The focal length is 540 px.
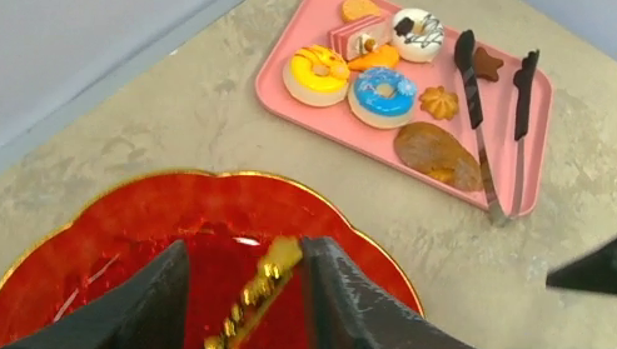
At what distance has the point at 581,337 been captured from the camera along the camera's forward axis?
497 millimetres

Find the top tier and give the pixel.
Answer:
[107,243]

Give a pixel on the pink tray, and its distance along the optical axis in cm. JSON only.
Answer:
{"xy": [313, 18], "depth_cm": 62.0}

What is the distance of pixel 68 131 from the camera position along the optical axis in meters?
0.481

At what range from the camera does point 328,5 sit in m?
0.635

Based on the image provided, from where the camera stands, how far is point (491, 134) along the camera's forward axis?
590mm

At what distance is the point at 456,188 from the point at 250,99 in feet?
0.732

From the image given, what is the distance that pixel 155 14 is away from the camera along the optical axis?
0.551 meters

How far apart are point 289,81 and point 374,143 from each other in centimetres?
10.6

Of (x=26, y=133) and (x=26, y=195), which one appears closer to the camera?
(x=26, y=195)

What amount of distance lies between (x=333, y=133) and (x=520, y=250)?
0.212 m

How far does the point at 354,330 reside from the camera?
8.5cm

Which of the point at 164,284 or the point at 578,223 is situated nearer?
the point at 164,284

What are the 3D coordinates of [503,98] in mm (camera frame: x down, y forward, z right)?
(-87, 622, 221)

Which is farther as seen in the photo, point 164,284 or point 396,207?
point 396,207

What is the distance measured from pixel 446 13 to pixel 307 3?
0.184 meters

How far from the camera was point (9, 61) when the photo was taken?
0.428 metres

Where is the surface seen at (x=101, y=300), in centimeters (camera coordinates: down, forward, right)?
(2.3, 9.7, -3.8)

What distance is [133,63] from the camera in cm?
54.0
